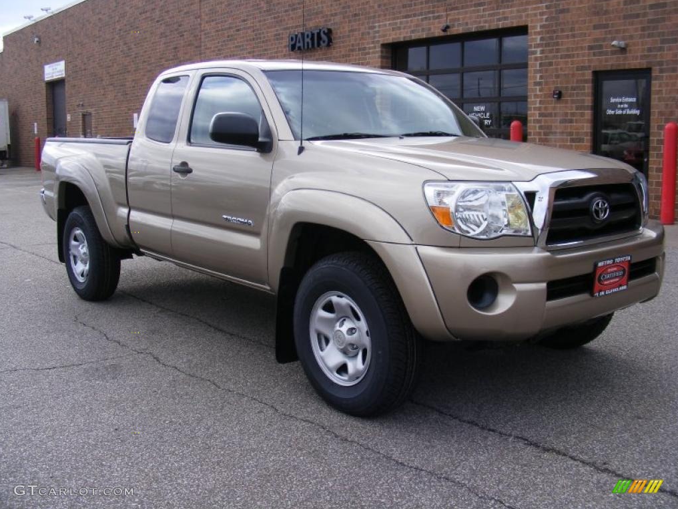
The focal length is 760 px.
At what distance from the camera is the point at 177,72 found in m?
5.68

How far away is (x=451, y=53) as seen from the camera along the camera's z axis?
14147 mm

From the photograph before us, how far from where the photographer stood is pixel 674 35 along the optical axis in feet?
35.2

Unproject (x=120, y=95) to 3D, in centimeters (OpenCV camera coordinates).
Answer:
(-712, -516, 2483)

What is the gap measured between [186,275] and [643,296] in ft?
16.1

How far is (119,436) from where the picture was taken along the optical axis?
3.73 m

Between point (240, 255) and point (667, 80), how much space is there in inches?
337

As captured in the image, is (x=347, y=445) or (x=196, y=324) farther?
(x=196, y=324)

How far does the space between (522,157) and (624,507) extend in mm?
1788

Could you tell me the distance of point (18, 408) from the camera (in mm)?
4107

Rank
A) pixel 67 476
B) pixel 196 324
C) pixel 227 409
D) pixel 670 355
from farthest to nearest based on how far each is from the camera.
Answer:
pixel 196 324, pixel 670 355, pixel 227 409, pixel 67 476

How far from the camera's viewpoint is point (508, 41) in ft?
43.3

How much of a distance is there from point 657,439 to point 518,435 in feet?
2.13

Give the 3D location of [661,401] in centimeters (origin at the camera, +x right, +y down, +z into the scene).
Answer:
(174, 79, 412)

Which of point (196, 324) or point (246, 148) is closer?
point (246, 148)

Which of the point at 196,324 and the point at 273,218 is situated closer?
the point at 273,218

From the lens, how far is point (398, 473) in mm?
3312

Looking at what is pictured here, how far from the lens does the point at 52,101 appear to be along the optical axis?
31.0m

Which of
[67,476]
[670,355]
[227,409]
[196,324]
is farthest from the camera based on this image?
[196,324]

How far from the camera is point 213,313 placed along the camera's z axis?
20.3 ft

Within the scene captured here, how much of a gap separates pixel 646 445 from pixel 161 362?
115 inches

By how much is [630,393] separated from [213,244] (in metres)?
2.63

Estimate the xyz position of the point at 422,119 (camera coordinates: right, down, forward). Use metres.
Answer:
(0.56, -0.90, 5.06)
